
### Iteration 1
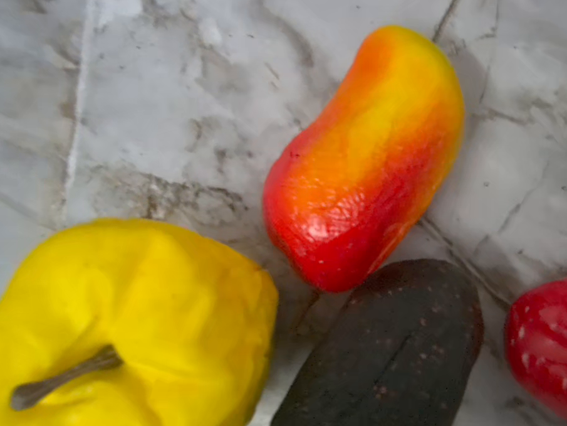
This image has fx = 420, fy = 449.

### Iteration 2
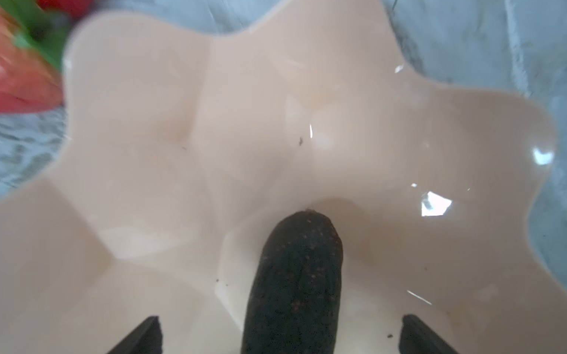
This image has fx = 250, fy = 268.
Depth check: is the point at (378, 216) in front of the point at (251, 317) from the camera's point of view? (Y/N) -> N.
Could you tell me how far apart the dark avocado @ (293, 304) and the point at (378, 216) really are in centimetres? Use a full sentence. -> The distance of the dark avocado @ (293, 304) from the point at (378, 216) is about 7.3 cm.
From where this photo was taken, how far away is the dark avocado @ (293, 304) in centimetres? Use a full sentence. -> In this image, the depth of the dark avocado @ (293, 304) is roughly 10.8 cm.
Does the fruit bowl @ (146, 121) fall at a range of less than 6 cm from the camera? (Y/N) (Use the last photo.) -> N.
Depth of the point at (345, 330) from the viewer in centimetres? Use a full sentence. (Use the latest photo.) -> The z-distance from the camera to the point at (345, 330) is 14.6 cm.
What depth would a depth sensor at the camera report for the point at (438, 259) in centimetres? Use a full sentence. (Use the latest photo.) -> The photo places the point at (438, 259) at a depth of 13.5 cm.
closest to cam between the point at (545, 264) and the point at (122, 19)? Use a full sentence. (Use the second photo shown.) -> When the point at (545, 264) and the point at (122, 19) are compared by distance to the camera, the closer is the point at (122, 19).
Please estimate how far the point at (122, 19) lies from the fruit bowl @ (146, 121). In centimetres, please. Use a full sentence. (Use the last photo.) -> The point at (122, 19) and the fruit bowl @ (146, 121) sit about 3.7 cm from each other.
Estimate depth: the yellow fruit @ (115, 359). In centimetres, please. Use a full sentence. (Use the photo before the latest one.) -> Seen from the camera, the yellow fruit @ (115, 359) lies at a depth of 10.6 cm.
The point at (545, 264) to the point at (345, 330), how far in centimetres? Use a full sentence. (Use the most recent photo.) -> The real-world distance between the point at (545, 264) and the point at (345, 330) is approximately 14.7 cm.
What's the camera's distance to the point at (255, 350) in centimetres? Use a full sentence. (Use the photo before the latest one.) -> Relative to the camera, the point at (255, 350) sits at a depth of 10.7 cm.
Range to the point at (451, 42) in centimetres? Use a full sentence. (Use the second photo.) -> The point at (451, 42) appears at a camera distance of 17.7 cm.
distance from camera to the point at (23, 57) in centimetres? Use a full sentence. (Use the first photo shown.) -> The z-distance from the camera to the point at (23, 57) is 19.6 cm.
